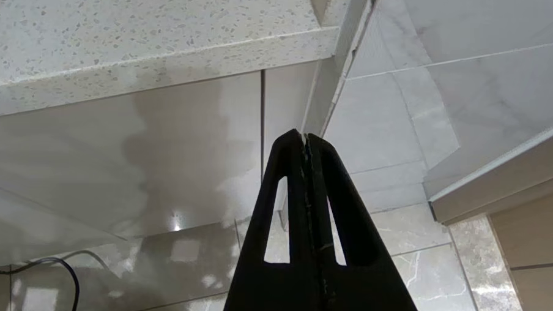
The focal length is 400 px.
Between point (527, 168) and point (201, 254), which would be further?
point (201, 254)

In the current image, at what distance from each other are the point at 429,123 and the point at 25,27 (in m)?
0.47

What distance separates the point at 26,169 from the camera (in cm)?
44.3

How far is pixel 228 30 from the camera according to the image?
0.29 metres

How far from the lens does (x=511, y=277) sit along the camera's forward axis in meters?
1.11

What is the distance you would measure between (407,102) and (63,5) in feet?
1.15

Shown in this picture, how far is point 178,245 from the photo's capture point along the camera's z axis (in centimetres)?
112.5

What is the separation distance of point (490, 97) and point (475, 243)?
808 millimetres

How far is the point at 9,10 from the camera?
0.29 metres

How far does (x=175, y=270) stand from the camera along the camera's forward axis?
3.628ft

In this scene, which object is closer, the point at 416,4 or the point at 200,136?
the point at 416,4

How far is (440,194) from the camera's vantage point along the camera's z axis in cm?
107.1

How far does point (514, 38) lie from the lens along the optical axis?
0.36 m

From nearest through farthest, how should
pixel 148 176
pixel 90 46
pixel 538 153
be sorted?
1. pixel 90 46
2. pixel 148 176
3. pixel 538 153

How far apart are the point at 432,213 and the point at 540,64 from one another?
0.84 meters

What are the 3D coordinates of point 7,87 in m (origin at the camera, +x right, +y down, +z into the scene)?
(-0.191, -0.048, 0.273)

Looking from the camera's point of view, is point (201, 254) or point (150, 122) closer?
point (150, 122)

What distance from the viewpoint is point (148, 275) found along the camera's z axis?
109.7 centimetres

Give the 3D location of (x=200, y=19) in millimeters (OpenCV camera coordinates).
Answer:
(-57, -100, 291)

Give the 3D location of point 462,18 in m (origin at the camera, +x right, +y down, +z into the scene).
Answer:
(0.146, -0.108, 0.315)

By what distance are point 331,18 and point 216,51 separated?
0.289ft

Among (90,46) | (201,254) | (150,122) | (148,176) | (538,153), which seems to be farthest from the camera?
(201,254)

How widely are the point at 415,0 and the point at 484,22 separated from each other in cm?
8.3
